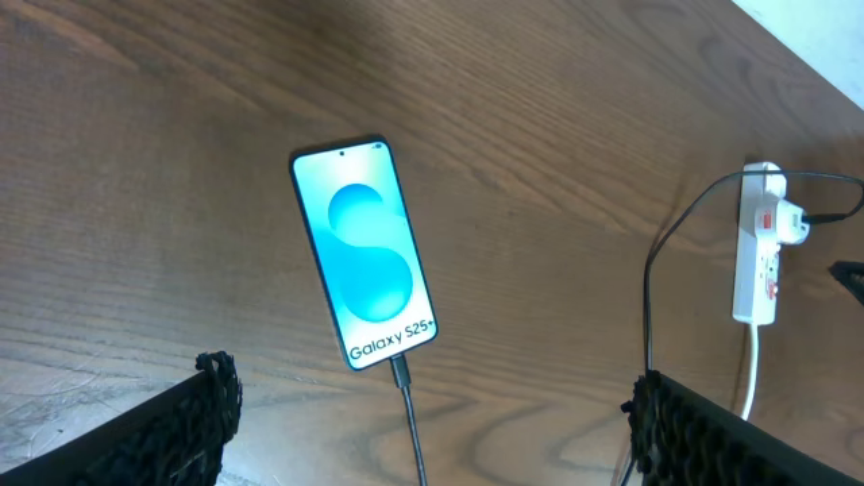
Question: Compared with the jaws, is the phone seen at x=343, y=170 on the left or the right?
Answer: left

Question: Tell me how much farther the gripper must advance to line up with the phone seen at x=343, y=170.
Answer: roughly 9.0 inches

